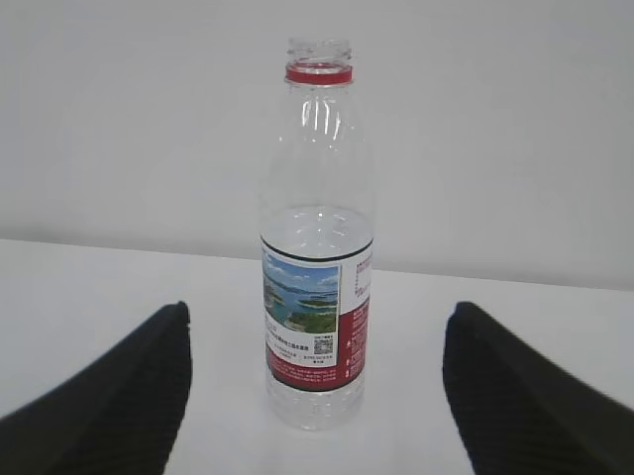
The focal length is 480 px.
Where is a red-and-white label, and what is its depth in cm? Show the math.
Location: (315, 301)
Endpoints: (264, 316), (366, 318)
Apparent span = sqrt((366 - 264)^2 + (318 - 316)^2) = 102 px
True span: about 5.8 cm
Distance = focal length * true span / apparent span = 480 * 5.8 / 102 = 27.3 cm
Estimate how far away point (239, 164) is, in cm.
46.0
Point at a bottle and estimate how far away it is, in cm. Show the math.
Location: (318, 190)
Endpoints: (261, 234), (372, 234)
Apparent span = 372 - 261 = 111 px
True span: about 5.9 cm
Distance = focal length * true span / apparent span = 480 * 5.9 / 111 = 25.5 cm
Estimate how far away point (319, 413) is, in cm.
29.4
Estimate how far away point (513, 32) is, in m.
0.379
